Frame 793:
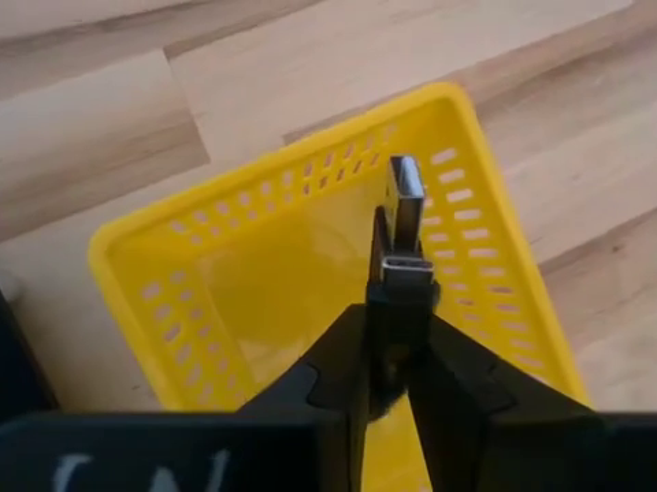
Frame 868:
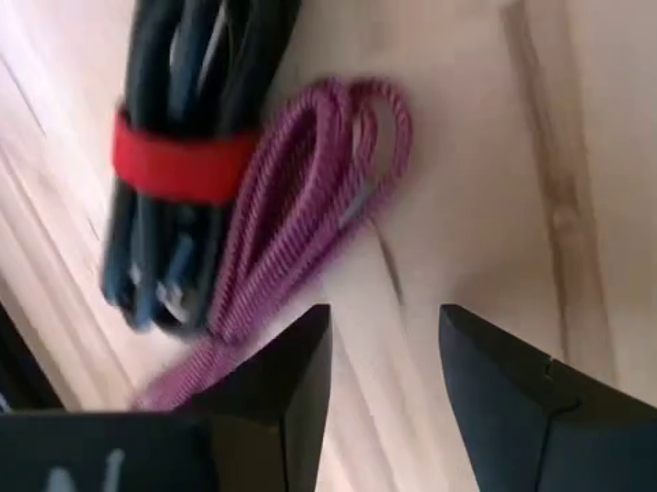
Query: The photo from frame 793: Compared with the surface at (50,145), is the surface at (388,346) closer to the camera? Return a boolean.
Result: true
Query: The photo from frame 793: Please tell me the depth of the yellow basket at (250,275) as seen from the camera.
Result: roughly 17.4 cm
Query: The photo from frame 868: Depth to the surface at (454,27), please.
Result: roughly 8.5 cm
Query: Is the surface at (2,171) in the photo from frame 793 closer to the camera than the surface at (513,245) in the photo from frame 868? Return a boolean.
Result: false
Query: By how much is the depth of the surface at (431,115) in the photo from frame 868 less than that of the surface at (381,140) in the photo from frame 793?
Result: 4.8 cm
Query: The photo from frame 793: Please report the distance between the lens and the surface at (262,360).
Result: roughly 17.5 cm
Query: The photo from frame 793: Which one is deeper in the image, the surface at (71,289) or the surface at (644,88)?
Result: the surface at (644,88)
